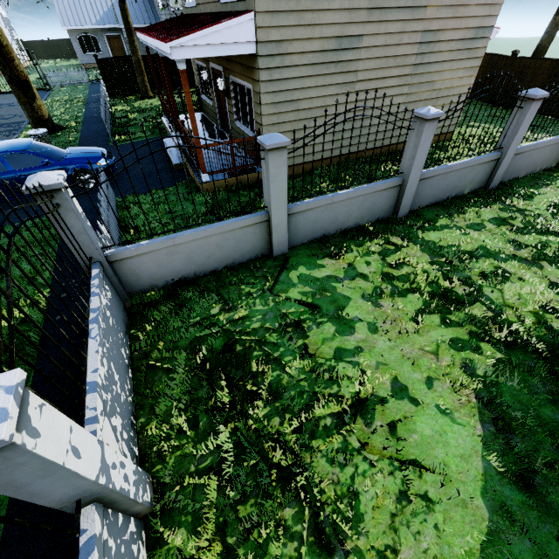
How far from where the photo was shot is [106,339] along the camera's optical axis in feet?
12.3

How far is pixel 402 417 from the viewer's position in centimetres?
361

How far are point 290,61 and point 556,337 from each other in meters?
8.01

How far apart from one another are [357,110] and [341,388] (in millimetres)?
8334

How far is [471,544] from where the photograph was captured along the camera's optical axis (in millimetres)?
2738

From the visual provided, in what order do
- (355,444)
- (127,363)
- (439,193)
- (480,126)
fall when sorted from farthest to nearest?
(480,126) → (439,193) → (127,363) → (355,444)

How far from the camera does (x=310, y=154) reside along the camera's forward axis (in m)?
8.85

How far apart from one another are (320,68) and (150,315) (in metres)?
7.48

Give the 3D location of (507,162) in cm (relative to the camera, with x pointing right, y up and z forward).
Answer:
(619, 316, 757)

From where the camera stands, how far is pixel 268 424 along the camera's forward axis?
364cm

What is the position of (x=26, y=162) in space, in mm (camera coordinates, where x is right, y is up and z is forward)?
(-7852, 3621, 8680)

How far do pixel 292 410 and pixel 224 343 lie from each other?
59.1 inches

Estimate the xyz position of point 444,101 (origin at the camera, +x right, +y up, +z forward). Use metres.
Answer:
(5.75, 6.21, 9.76)

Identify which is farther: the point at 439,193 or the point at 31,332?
the point at 439,193

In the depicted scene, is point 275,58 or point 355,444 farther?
point 275,58

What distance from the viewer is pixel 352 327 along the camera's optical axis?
4.65 m

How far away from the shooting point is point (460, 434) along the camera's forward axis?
3.44 m

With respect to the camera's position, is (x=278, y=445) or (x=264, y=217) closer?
(x=278, y=445)

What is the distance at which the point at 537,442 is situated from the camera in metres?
3.36

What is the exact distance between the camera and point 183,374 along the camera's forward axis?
4.23m

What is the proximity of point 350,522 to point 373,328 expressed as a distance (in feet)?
8.38

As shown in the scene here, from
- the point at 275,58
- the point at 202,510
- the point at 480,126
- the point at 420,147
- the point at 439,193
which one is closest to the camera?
the point at 202,510

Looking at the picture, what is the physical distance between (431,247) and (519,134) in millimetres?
4064
